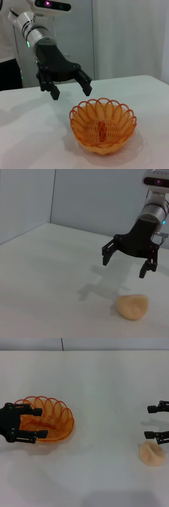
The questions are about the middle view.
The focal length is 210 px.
- Tell me the width of the pastry @ column 132, row 306 in the real world. Tell me briefly.
- Roughly 0.065 metres.
